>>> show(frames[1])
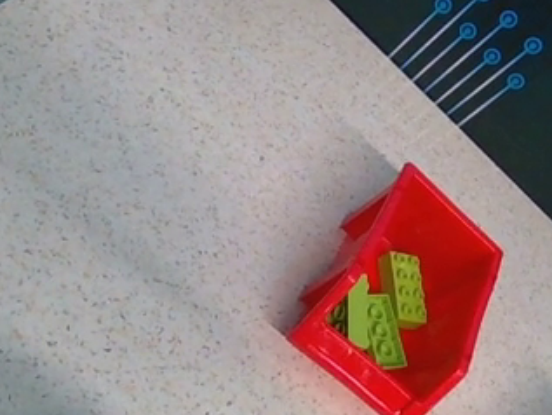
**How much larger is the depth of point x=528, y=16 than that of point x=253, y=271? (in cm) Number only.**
13.8

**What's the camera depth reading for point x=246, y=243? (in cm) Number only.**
54.1

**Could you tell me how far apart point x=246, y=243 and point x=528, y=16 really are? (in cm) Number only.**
37.0

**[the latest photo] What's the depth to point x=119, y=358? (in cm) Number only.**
44.3

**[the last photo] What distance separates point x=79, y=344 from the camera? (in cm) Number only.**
43.4

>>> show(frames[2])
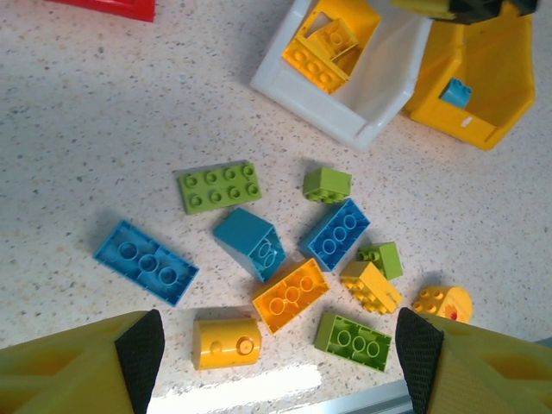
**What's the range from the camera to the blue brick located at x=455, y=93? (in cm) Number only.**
38.1

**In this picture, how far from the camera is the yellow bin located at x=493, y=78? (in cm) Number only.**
40.0

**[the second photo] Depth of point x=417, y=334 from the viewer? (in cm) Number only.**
8.1

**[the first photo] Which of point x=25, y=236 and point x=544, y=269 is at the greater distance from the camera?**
point x=544, y=269

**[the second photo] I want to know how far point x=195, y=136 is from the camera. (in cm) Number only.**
28.1

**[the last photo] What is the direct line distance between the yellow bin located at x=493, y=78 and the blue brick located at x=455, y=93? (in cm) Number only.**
6.4

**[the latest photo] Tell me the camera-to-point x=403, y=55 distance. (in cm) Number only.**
30.6

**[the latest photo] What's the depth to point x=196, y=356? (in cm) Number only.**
23.8

